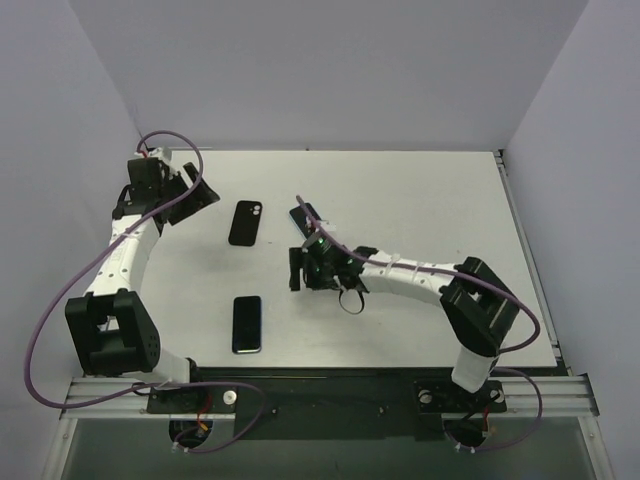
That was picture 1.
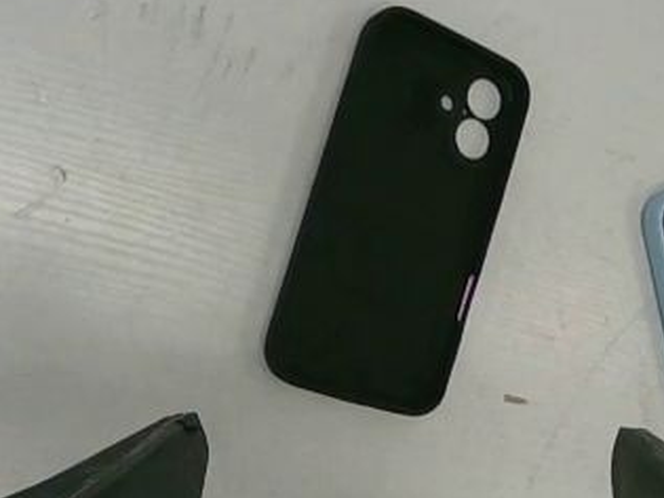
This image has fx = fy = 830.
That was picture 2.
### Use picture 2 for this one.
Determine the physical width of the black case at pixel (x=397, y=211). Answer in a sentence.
I'd say 0.078 meters.

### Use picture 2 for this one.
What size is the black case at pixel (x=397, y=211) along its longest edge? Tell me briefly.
Roughly 0.152 meters.

